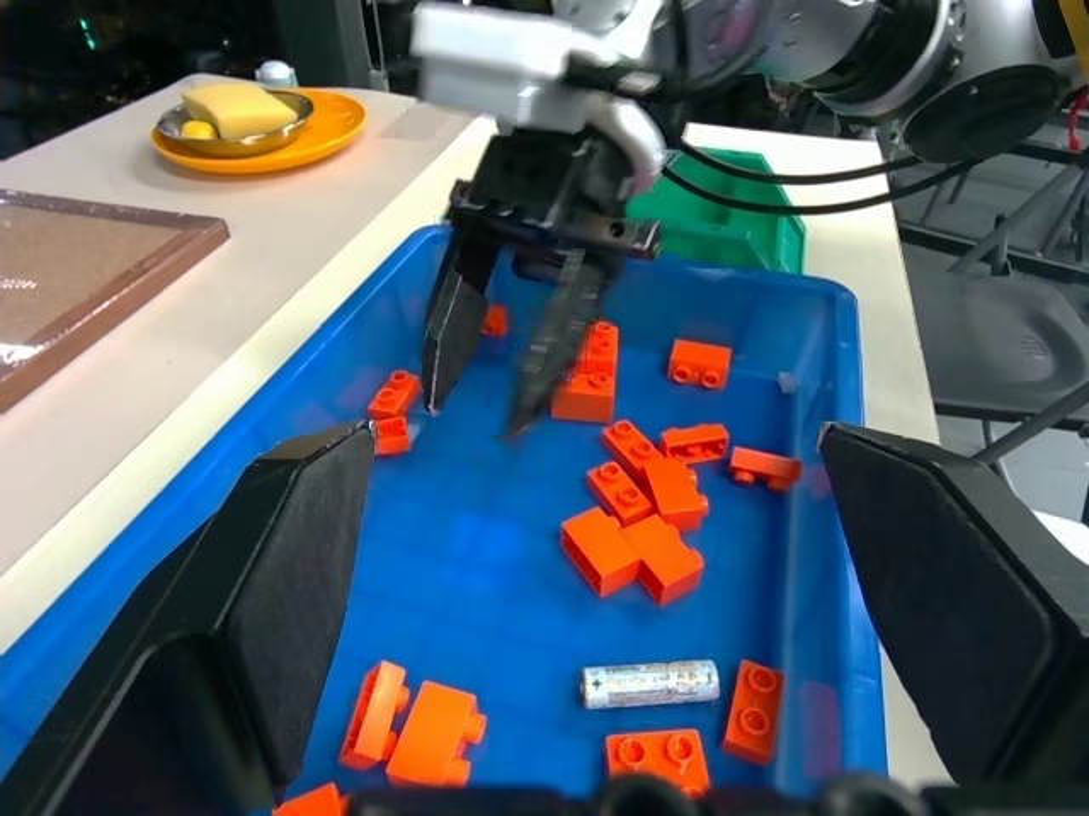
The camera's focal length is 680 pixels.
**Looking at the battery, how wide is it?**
1.4 centimetres

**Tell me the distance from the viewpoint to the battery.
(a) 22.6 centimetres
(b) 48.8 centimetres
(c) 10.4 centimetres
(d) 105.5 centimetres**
(a) 22.6 centimetres

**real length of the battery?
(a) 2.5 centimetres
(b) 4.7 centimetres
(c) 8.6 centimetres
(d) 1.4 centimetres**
(b) 4.7 centimetres

